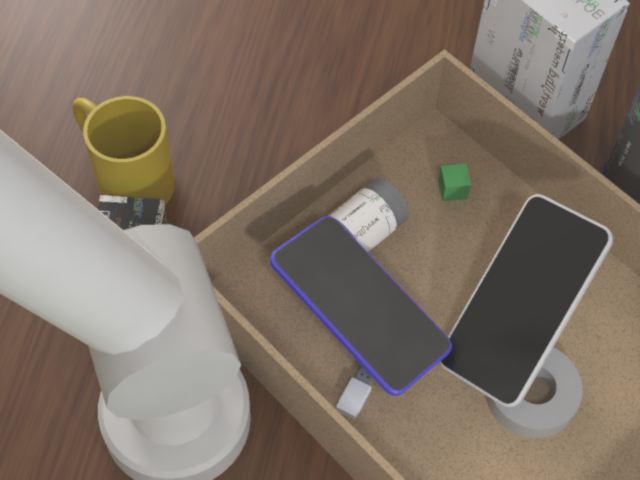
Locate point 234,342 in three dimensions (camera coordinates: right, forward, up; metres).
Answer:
(-0.066, 0.850, -0.079)

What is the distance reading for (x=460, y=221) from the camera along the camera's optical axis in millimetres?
940

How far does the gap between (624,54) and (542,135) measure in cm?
19.9

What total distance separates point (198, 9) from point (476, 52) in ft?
0.91

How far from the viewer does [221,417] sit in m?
0.81

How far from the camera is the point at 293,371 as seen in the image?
2.587ft

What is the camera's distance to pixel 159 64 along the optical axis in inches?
40.28

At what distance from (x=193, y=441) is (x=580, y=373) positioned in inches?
12.15

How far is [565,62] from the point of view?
2.860 ft

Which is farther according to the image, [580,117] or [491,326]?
[580,117]

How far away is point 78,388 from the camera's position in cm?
85.8

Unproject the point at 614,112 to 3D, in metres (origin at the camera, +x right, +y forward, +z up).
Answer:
(0.269, 1.007, 0.117)

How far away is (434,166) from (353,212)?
0.12 meters

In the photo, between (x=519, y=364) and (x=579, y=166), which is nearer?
(x=519, y=364)

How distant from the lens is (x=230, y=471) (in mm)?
827

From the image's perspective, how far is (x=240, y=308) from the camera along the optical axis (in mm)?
894

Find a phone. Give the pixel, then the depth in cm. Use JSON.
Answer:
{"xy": [361, 305], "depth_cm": 84.3}

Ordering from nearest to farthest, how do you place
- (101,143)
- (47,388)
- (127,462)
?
1. (127,462)
2. (47,388)
3. (101,143)
